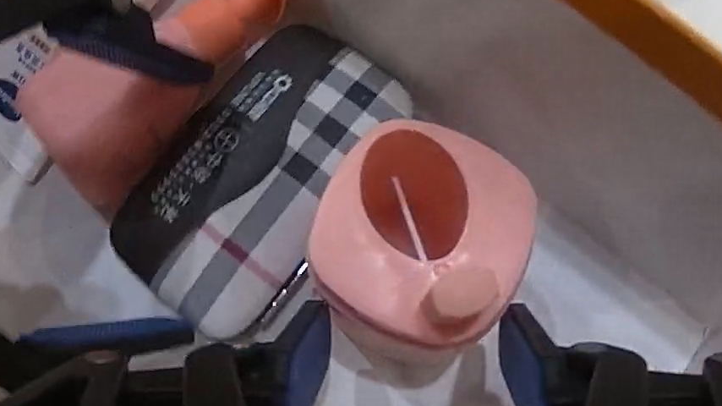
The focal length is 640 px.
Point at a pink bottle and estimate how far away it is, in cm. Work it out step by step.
Pixel: (424, 222)
Opposite edges: (322, 196), (514, 292)
Size in pixels = √((514 - 322)² + (292 - 196)²) = 215 px
Real size ≈ 4.5 cm
Distance = focal length × real size / size in pixels = 640 × 4.5 / 215 = 13.4 cm
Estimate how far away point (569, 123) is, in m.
0.17
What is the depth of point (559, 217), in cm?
21.8
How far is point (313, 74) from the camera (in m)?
0.21
